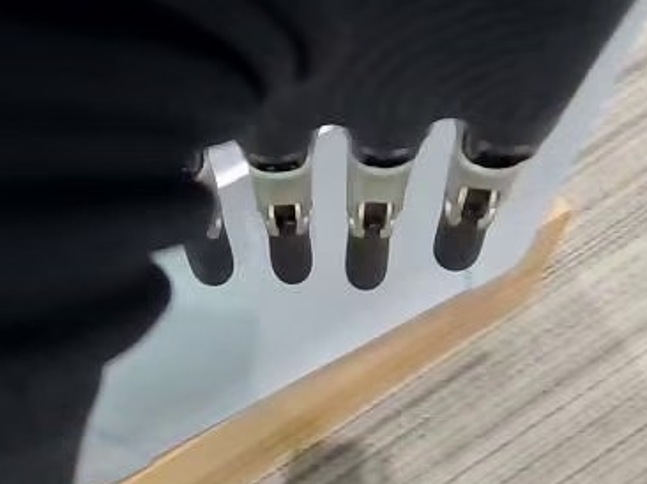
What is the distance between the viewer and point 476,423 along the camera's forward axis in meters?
0.61

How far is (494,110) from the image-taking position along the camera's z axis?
0.10m

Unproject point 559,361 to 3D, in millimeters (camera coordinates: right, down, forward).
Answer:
(268, 137, 641)

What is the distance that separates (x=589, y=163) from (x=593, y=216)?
0.08 metres

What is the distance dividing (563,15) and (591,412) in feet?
2.06

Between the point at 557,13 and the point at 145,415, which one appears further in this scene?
the point at 145,415

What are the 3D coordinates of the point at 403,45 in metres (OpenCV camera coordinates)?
(0.011, -0.026, 0.081)

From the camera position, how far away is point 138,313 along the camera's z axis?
7.4 cm

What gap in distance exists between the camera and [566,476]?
578mm

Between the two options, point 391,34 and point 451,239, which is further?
point 451,239

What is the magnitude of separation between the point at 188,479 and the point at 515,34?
0.51 meters

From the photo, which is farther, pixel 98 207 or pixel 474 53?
pixel 474 53

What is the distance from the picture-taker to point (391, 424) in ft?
2.03

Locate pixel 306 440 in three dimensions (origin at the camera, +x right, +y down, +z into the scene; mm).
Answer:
(-18, 223, 604)

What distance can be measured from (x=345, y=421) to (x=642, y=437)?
1.024 feet

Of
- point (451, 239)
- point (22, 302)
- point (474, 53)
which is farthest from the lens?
point (451, 239)

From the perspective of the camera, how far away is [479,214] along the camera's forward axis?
18.0cm

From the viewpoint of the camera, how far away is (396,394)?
2.088ft

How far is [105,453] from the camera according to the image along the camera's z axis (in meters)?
0.35

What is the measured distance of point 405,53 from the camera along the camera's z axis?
0.272 feet

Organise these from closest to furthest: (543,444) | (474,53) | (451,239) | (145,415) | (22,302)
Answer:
(22,302) → (474,53) → (451,239) → (145,415) → (543,444)

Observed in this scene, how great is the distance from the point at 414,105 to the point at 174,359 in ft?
0.79

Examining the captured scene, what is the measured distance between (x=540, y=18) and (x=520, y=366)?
622mm
